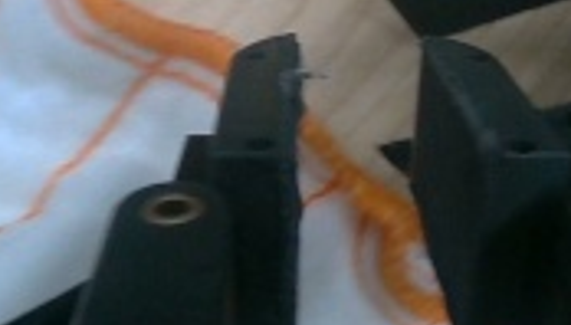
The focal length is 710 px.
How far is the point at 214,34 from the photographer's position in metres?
0.18

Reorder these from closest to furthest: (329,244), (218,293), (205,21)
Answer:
(218,293), (329,244), (205,21)

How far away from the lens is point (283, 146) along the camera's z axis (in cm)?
8.1

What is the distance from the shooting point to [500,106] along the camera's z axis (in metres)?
0.09

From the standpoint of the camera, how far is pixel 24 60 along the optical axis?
0.17 meters

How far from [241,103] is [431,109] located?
0.03 metres

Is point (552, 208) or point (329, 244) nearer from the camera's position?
point (552, 208)

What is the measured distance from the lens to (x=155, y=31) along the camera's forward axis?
0.590 feet

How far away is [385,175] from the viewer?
17.0 centimetres

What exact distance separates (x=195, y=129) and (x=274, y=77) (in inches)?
3.00

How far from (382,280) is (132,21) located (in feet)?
0.29

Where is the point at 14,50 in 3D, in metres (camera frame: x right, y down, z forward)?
(-0.067, -0.028, 0.174)

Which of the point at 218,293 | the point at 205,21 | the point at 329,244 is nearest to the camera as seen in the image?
the point at 218,293

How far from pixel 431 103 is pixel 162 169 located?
82 millimetres

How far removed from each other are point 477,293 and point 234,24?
0.12 meters

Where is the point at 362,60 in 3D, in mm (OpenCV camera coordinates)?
(20, -26, 183)

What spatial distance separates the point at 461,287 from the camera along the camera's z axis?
8.8 centimetres

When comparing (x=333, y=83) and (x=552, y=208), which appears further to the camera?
(x=333, y=83)

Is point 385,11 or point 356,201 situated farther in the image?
point 385,11

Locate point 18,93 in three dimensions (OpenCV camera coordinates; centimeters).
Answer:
(-6.4, -1.7, 17.0)

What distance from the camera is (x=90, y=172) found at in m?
0.16

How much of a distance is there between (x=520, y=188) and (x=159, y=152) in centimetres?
10.5

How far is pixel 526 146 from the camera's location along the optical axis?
0.08 m
